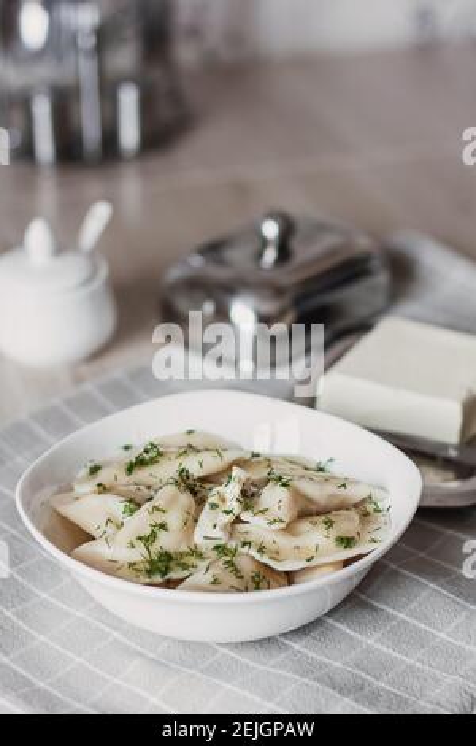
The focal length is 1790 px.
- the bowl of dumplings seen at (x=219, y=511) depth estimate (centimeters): 77
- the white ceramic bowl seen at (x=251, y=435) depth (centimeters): 86
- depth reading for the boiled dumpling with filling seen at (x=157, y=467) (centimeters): 81
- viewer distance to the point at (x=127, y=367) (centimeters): 102
